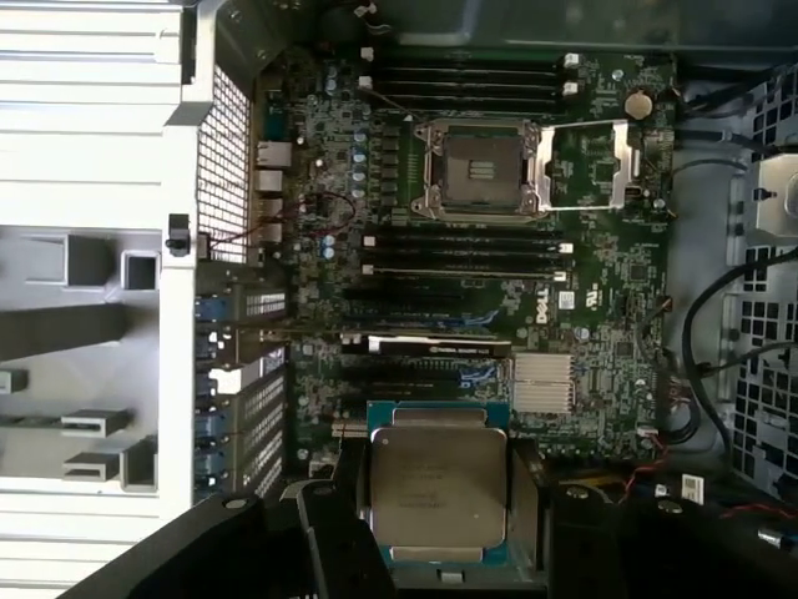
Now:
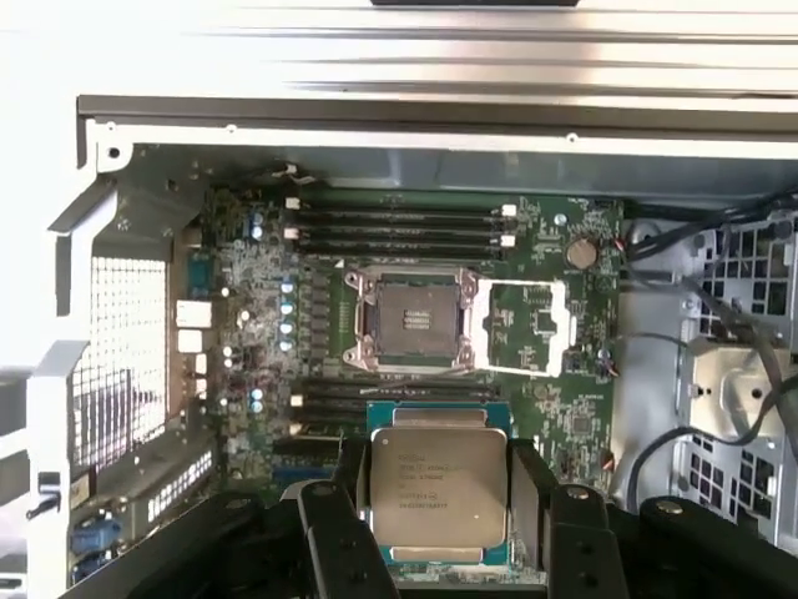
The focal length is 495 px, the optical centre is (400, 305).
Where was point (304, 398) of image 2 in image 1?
[376, 241]
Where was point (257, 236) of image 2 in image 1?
[330, 90]
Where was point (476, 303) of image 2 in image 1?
[539, 153]
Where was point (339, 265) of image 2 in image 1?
[408, 118]
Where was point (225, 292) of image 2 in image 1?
[300, 141]
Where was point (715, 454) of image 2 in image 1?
[768, 291]
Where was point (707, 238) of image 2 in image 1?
[757, 95]
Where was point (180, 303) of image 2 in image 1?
[261, 144]
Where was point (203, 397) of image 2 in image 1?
[278, 241]
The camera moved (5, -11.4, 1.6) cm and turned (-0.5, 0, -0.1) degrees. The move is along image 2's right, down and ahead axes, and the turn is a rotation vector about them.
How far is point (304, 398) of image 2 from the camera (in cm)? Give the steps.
Match in image 1: (376, 241)
Lens distortion: small
Without the rotation = (376, 241) rotated by (0.5, 0, 0.1) degrees = (376, 237)
Disparity in y = 237 − 398 = -161 px
Pixels from centre = 237 − 305 = -68 px
Depth = (focal length × move down − pixels from centre × move ahead) ÷ disparity = (495 × (-11.4) − (-68) × 1.6) ÷ (-161) = (-5643 − (-108.8)) ÷ (-161) = -5534.2 ÷ (-161) = 34.4 cm
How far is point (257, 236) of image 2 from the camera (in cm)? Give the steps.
Match in image 1: (330, 90)
Lens distortion: small
Without the rotation = (330, 90) rotated by (0.5, 0, 0.1) degrees = (330, 85)
Disparity in y = 85 − 236 = -151 px
Pixels from centre = 85 − 305 = -220 px
Depth = (focal length × move down − pixels from centre × move ahead) ÷ disparity = (495 × (-11.4) − (-220) × 1.6) ÷ (-151) = (-5643 − (-352)) ÷ (-151) = -5291 ÷ (-151) = 35.0 cm
